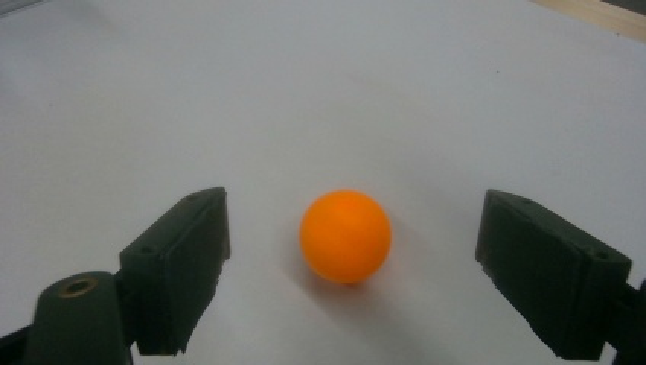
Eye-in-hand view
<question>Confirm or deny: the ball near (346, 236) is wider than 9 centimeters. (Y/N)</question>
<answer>N</answer>
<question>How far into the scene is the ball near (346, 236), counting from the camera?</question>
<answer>Somewhere near 13 centimeters.</answer>
